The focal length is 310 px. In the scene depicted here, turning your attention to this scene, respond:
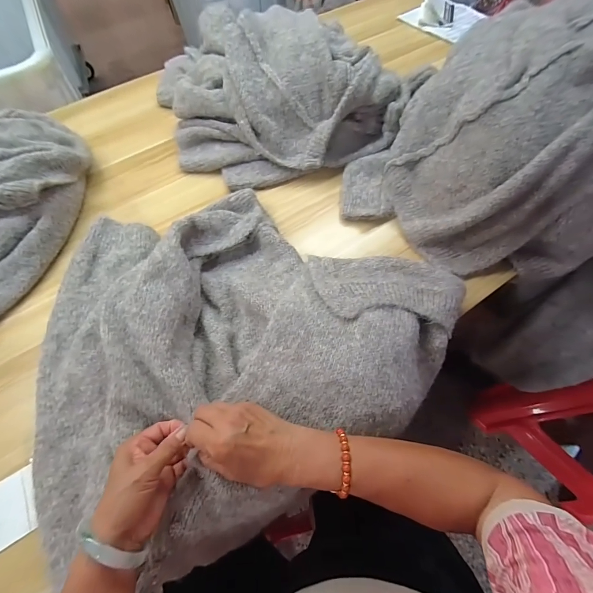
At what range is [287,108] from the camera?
0.59 m

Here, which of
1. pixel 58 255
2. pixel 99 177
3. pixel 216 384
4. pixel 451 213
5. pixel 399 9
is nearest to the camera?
pixel 216 384

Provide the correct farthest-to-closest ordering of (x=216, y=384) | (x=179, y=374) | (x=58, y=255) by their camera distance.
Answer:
(x=58, y=255) > (x=216, y=384) > (x=179, y=374)

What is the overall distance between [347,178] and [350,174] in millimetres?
12

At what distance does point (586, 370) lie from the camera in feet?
1.97

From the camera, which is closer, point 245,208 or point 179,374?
point 179,374

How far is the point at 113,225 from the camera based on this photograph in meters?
0.54

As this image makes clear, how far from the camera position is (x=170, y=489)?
35.5 centimetres

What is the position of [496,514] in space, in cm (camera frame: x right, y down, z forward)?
(16.9, 18.5, 27.1)

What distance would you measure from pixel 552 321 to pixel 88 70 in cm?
282.7

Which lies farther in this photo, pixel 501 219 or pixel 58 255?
pixel 58 255

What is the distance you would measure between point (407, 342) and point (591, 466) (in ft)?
3.93

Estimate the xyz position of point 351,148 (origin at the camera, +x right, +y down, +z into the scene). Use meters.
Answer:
(0.110, -0.295, 0.622)

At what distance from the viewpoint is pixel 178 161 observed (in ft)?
2.16

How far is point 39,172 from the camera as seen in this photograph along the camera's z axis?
566 millimetres

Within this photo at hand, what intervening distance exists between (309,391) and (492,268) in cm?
36.0

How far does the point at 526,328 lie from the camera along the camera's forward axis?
0.67 metres

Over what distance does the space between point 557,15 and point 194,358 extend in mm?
715

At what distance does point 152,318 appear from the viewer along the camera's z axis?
415mm

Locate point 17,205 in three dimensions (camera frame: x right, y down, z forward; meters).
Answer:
(-0.465, -0.152, 0.519)

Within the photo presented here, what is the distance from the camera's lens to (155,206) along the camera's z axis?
2.063 feet

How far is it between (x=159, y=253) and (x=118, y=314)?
0.10 metres

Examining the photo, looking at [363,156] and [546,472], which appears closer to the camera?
[363,156]
